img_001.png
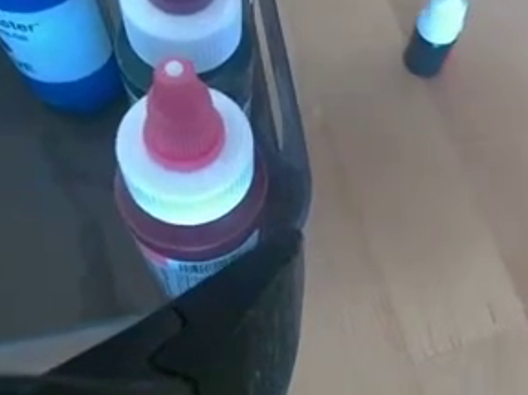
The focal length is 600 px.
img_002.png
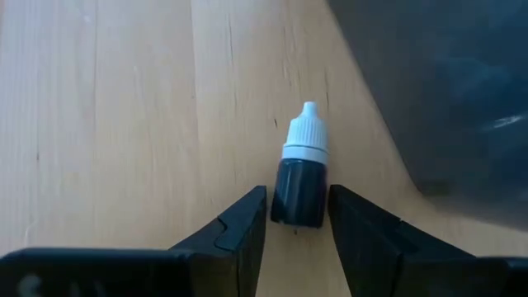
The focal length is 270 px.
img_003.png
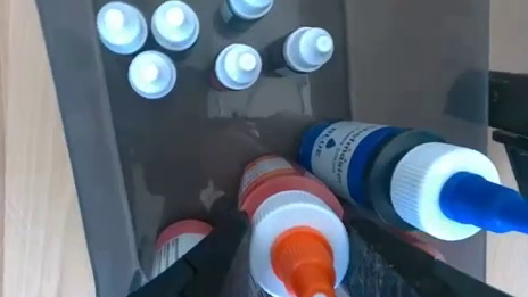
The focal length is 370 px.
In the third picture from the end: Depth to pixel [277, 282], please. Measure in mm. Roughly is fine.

Depth: 87 mm.

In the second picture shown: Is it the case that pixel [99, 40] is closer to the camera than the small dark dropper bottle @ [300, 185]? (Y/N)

N

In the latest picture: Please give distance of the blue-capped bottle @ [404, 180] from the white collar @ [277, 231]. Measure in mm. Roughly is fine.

The distance is about 44 mm.

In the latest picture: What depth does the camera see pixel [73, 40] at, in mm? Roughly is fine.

Somewhere near 168 mm.

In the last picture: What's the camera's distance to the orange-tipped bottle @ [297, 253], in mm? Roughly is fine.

88 mm or so.

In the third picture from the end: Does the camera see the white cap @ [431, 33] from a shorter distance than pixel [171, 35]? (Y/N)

N

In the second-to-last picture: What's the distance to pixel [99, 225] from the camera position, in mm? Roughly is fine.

102 mm, roughly.

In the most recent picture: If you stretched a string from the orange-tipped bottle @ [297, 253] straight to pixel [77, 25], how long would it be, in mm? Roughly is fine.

~146 mm

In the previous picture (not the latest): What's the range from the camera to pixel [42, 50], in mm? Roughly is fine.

Roughly 119 mm from the viewpoint.

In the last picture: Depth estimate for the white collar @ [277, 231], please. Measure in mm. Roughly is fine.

Around 95 mm.

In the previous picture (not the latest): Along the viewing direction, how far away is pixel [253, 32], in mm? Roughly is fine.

Roughly 118 mm from the viewpoint.

